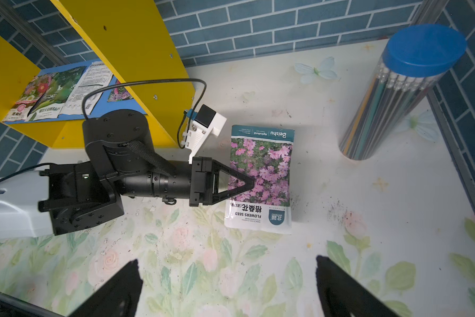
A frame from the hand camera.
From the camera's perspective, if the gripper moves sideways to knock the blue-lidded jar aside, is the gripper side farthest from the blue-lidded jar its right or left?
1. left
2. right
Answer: 1
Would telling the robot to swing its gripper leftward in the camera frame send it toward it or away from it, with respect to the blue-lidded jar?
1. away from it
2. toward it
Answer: 1
